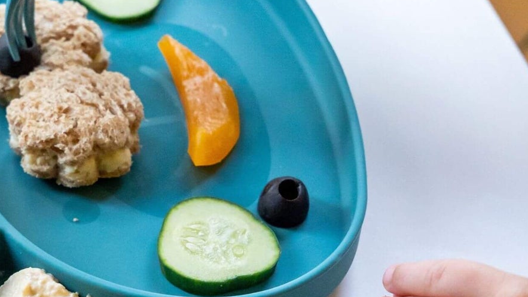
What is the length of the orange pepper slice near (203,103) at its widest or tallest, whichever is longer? about 2.1 inches
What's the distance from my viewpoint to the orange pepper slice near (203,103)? about 23.4 inches
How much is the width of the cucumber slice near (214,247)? about 1.7 inches
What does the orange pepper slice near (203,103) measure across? about 0.8 inches
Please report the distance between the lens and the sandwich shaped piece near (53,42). about 23.7 inches
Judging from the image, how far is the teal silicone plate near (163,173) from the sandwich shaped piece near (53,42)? about 2.8 inches
